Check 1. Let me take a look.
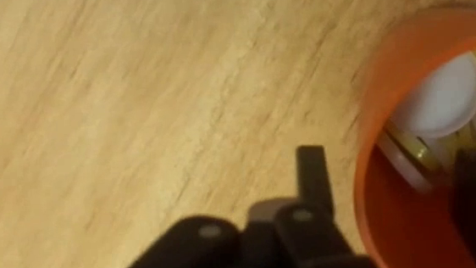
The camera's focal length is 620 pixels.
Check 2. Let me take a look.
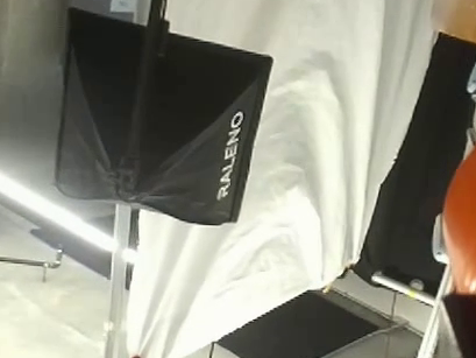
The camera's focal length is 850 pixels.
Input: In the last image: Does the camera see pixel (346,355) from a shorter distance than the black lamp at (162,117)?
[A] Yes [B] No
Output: B
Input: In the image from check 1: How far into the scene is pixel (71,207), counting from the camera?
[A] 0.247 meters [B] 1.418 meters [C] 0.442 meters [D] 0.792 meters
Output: A
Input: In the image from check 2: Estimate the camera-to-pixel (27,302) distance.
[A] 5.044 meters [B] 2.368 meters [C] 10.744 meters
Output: A
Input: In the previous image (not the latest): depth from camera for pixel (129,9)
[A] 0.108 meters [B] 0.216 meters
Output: B
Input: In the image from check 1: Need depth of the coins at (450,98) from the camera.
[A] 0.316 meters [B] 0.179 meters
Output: B
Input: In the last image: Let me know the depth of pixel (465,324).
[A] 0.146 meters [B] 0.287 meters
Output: A
